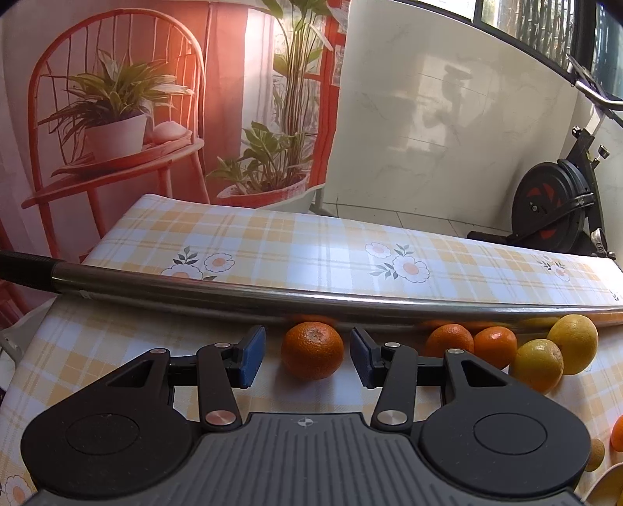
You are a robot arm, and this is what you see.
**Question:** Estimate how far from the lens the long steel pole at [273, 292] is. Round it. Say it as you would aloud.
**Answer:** eight inches

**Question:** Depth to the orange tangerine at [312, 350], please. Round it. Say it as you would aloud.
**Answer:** six inches

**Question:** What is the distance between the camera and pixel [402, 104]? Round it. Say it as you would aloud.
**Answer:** forty-one inches

